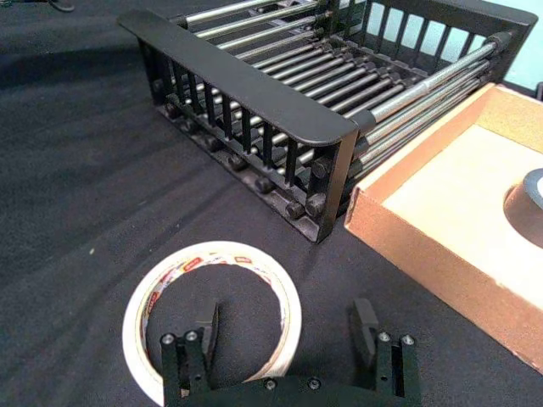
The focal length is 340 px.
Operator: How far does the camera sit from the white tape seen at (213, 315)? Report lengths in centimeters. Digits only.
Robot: 16.9
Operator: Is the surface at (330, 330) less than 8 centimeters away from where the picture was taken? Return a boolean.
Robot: False
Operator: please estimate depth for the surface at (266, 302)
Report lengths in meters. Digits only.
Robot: 0.192
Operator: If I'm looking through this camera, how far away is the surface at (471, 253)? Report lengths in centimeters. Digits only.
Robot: 21.6
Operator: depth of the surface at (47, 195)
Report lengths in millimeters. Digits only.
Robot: 245
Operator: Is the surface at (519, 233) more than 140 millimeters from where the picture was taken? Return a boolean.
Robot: True
